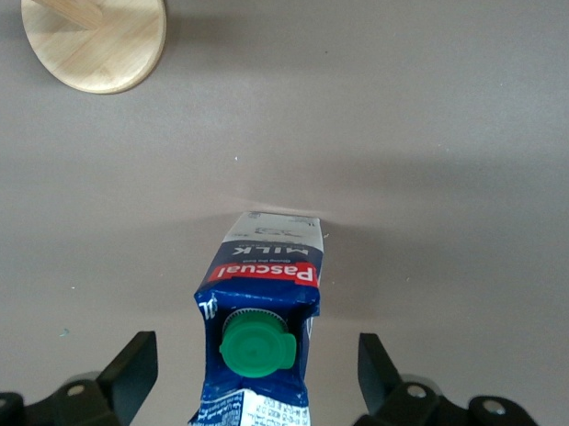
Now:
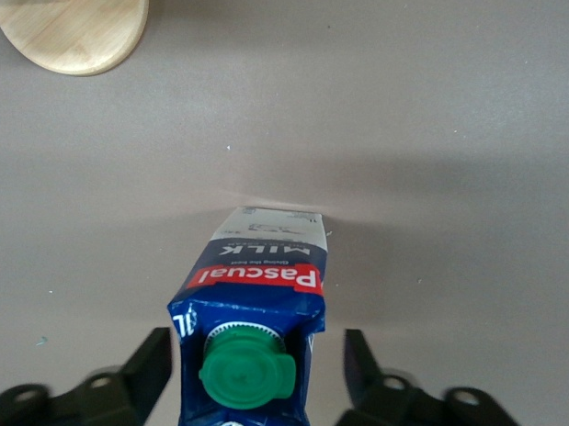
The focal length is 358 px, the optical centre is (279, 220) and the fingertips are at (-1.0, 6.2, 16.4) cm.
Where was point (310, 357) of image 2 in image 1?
[307, 336]
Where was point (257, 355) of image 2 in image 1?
[265, 333]
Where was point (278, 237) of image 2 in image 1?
[281, 239]
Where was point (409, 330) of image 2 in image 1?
[399, 323]
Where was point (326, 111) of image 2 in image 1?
[324, 126]
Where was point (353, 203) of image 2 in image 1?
[348, 208]
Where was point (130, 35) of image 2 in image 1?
[150, 59]
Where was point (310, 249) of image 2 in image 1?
[308, 250]
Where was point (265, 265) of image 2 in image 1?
[271, 263]
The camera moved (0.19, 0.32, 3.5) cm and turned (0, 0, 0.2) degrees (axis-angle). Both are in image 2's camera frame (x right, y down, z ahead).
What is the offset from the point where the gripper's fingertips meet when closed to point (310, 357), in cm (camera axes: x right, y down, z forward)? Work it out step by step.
Same point in image 1: (307, 336)
Lens distortion: small
With the camera's turn undone = (307, 336) rotated by (0, 0, -0.2) degrees = (307, 336)
Parallax in y = 336 - 357 = -21 px
Pixels from centre = 336 - 220 = 116 px
Depth = (focal length * move down - pixels from centre * move ahead) / parallax = (358 * 0.32 - 116 * 3.5) / (-21) = (114.56 - 406) / (-21) = -291.44 / (-21) = 13.9 cm
Right of the camera = (x - centre x) * depth / focal length = (310 - 279) * 13.9 / 358 = 1.2 cm
Down from the camera = (y - centre y) * depth / focal length = (357 - 220) * 13.9 / 358 = 5.3 cm
Offset = (right, down, depth) - fingertips = (1.2, 5.3, 13.9) - (-1.0, 6.2, 16.4) = (2.2, -0.9, -2.5) cm
Would the fingertips close on that exact spot? maybe
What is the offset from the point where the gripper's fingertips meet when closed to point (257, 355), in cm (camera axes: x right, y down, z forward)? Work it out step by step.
Same point in image 1: (265, 333)
Lens distortion: small
With the camera's turn undone = (265, 333) rotated by (0, 0, -0.2) degrees = (265, 333)
Parallax in y = 333 - 355 = -22 px
Pixels from centre = 333 - 220 = 113 px
Depth = (focal length * move down - pixels from centre * move ahead) / parallax = (358 * 0.32 - 113 * 3.5) / (-22) = (114.56 - 395.5) / (-22) = -280.94 / (-22) = 12.8 cm
Right of the camera = (x - centre x) * depth / focal length = (257 - 279) * 12.8 / 358 = -0.8 cm
Down from the camera = (y - centre y) * depth / focal length = (355 - 220) * 12.8 / 358 = 4.8 cm
Offset = (right, down, depth) - fingertips = (-0.8, 4.8, 12.8) - (-1.0, 6.2, 16.4) = (0.2, -1.4, -3.6) cm
Would the fingertips close on that exact spot? maybe
